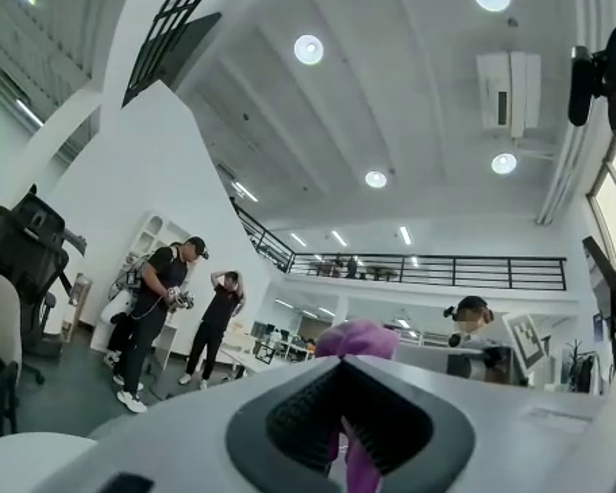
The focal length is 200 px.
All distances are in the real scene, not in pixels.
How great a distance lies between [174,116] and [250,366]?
4362 millimetres

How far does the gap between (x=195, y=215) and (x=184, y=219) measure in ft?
0.725

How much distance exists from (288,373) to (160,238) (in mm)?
3903

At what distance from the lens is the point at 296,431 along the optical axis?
6.8 cm

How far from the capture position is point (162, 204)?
3.166m

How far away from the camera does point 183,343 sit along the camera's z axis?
3.194 m

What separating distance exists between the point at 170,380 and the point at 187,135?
4.124 metres

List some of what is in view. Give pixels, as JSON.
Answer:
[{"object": "cloth", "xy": [357, 338]}]

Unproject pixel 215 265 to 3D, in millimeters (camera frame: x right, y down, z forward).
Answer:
(-1832, 357, 3916)

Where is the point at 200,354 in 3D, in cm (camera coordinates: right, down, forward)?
(-161.8, 155.0, 264.9)

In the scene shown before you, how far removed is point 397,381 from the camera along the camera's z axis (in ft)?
0.216

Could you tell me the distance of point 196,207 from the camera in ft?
11.942

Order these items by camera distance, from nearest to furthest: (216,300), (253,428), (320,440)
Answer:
(253,428)
(320,440)
(216,300)

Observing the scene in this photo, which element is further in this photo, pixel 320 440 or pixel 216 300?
pixel 216 300

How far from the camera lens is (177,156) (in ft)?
11.019

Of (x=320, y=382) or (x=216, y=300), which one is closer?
(x=320, y=382)

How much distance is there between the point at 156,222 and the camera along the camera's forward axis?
10.055ft

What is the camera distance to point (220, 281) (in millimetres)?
2946
